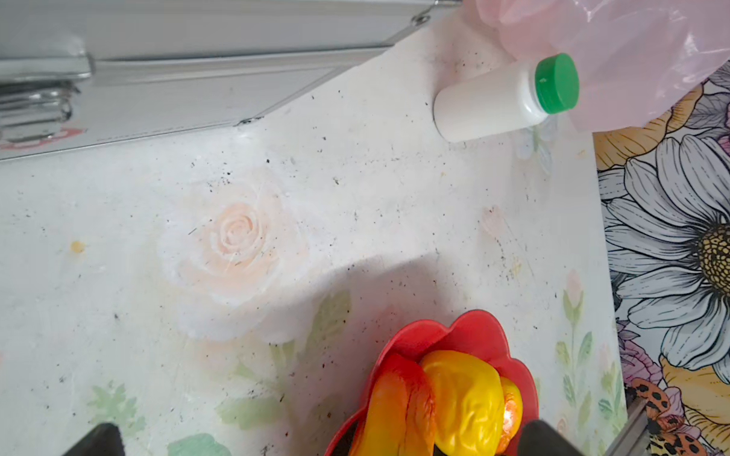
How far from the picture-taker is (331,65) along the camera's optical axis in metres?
0.162

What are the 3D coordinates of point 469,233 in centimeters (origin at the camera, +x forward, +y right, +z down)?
(40.7, 9.9, 0.4)

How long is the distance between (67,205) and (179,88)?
10.1 centimetres

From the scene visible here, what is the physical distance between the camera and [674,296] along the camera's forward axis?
0.651 metres

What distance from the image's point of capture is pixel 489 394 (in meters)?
0.297

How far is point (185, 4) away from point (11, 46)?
38 mm

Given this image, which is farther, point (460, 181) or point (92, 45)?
point (460, 181)

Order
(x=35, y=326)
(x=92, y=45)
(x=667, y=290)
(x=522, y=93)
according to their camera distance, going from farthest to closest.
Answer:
(x=667, y=290) > (x=522, y=93) > (x=35, y=326) > (x=92, y=45)

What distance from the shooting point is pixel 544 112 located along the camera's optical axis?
32.7cm

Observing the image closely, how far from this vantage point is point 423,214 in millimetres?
363

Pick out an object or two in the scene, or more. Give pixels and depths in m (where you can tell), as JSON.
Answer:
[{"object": "silver case", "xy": [134, 13], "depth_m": 0.083}, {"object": "red sticker", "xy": [9, 146]}]

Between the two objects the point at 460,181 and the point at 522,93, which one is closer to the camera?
the point at 522,93

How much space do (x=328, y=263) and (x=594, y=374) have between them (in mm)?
472

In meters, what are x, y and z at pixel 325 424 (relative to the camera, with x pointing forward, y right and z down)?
(0.284, -0.029, 0.128)

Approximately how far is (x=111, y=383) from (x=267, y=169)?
0.144m

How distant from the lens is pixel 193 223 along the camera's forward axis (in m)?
0.229

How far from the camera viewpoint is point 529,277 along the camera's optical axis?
481mm

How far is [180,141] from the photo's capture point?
22.4cm
